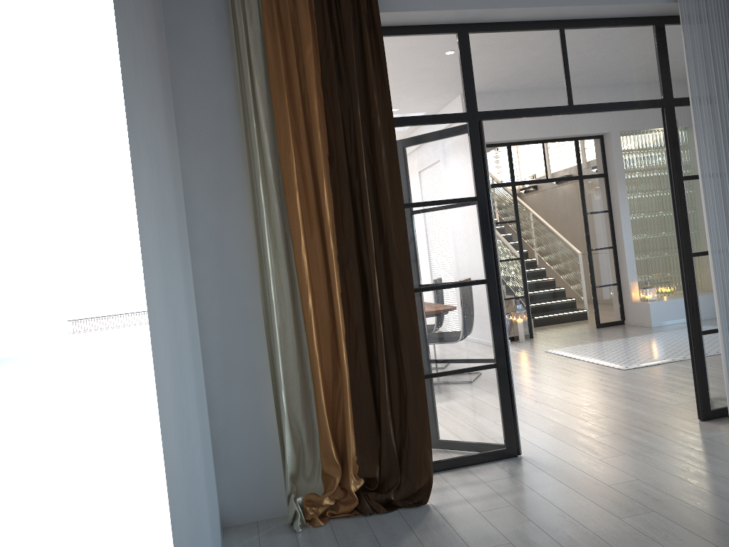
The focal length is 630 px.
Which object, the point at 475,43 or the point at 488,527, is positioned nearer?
the point at 488,527

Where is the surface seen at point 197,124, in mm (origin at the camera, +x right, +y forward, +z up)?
(-890, 3363, 703)

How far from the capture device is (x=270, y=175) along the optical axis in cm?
336

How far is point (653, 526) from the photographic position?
2780 mm

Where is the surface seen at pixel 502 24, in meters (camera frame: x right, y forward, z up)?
(0.87, 3.96, 1.46)

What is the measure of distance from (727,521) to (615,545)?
1.76 feet

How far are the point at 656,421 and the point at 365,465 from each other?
86.4 inches

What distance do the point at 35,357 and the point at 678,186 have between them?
15.5 m

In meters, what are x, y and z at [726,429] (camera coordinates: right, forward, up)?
(2.27, 3.96, -1.08)

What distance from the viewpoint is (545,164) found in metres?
8.77

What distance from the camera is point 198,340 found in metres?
3.17

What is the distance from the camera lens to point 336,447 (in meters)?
3.34

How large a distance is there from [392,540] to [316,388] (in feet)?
2.69

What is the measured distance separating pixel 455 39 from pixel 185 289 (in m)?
2.33

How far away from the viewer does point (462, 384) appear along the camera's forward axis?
385cm

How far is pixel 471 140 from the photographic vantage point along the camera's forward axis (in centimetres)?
390

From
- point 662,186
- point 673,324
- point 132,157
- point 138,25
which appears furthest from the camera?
point 662,186

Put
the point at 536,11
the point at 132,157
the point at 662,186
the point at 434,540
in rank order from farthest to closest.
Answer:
the point at 662,186 → the point at 536,11 → the point at 434,540 → the point at 132,157

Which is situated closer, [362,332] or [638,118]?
[362,332]

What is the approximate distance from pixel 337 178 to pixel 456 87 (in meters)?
1.06

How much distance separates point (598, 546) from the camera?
8.73 feet

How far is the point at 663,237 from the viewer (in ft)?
29.6

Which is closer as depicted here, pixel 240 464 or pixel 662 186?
pixel 240 464
